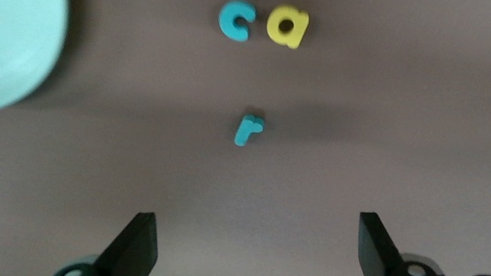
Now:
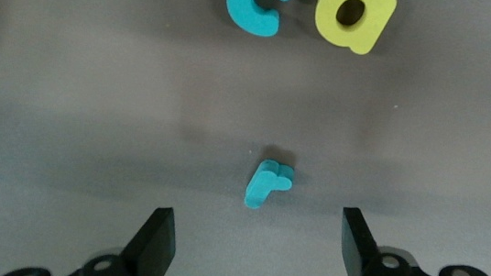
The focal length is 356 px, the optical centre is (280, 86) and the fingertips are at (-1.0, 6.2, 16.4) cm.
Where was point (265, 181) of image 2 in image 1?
[246, 127]
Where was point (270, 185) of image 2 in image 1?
[250, 129]
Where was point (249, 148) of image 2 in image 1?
[236, 107]
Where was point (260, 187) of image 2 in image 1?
[244, 131]
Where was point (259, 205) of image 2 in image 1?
[245, 143]
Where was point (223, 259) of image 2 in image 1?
[221, 184]
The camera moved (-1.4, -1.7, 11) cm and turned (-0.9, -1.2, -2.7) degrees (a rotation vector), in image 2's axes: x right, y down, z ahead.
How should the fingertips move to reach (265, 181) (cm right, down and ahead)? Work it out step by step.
Match in image 1: (246, 127)
Lens distortion: small
With the camera's turn undone = (246, 127) rotated by (0.9, 1.2, 2.7) degrees = (252, 120)
Parallax in y = 120 − 181 = -61 px
Pixels from centre = 120 − 86 = 34 px
Depth = (focal length × move down − pixels from centre × move ahead) / parallax = (356 × (-1.7) − 34 × 11) / (-61) = (-605.2 − 374) / (-61) = -979.2 / (-61) = 16.1 cm
Right of the camera = (x − centre x) × depth / focal length = (265 − 280) × 16.1 / 356 = -0.7 cm
Down from the camera = (y − centre y) × depth / focal length = (181 − 86) × 16.1 / 356 = 4.3 cm
Offset = (right, down, depth) − fingertips = (-0.7, 4.3, 16.1) − (-1.0, 6.2, 16.4) = (0.3, -1.9, -0.3) cm
Would closing now pinch that exact spot? no
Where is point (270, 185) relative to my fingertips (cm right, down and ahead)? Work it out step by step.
Match in image 1: (250, 129)
Lens distortion: small
With the camera's turn undone = (250, 129) rotated by (0.9, 1.2, 2.7) degrees = (256, 122)
Parallax in y = 122 − 185 = -63 px
Pixels from centre = 122 − 86 = 36 px
Depth = (focal length × move down − pixels from centre × move ahead) / parallax = (356 × (-1.7) − 36 × 11) / (-63) = (-605.2 − 396) / (-63) = -1001.2 / (-63) = 15.9 cm
Right of the camera = (x − centre x) × depth / focal length = (270 − 280) × 15.9 / 356 = -0.4 cm
Down from the camera = (y − centre y) × depth / focal length = (185 − 86) × 15.9 / 356 = 4.4 cm
Offset = (right, down, depth) − fingertips = (-0.4, 4.4, 15.9) − (-1.0, 6.2, 16.4) = (0.6, -1.8, -0.5) cm
Would closing now pinch that exact spot? no
